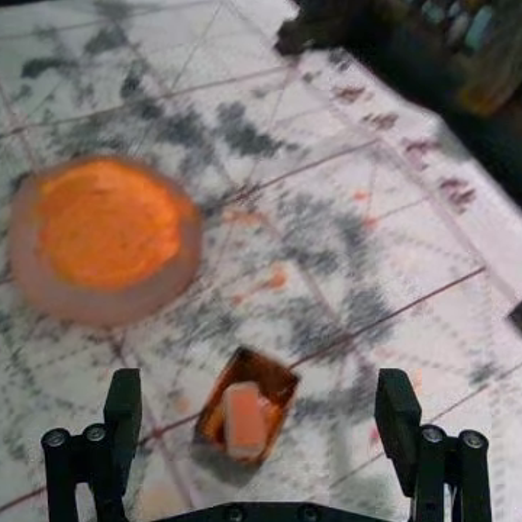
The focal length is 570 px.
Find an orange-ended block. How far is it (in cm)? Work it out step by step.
Location: (244, 416)
Edge pixels: (243, 383), (247, 459)
Apparent size = sqrt((247 - 243)^2 + (459 - 383)^2) = 76 px
Real size ≈ 2.2 cm
Distance = focal length * real size / apparent size = 570 * 2.2 / 76 = 16.5 cm
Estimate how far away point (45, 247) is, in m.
0.271
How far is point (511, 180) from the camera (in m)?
0.358
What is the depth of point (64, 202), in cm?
29.2
